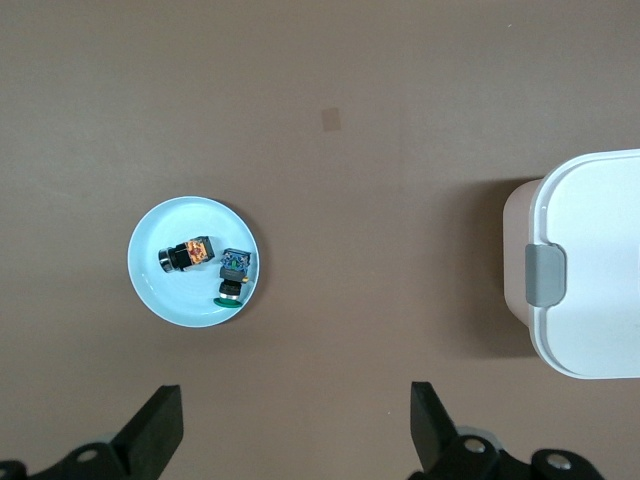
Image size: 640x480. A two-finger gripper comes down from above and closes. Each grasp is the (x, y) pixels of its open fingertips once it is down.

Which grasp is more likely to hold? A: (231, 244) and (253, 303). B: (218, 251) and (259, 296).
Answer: B

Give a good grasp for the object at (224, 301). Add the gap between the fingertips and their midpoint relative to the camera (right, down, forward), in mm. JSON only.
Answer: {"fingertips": [[217, 259], [256, 298]], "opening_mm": 78, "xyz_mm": [-122, 49, 548]}

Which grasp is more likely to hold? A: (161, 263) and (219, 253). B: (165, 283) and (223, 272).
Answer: A

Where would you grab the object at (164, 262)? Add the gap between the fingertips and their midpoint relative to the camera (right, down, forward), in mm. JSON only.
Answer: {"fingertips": [[182, 235], [197, 273]], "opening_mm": 57, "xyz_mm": [-188, 15, 546]}

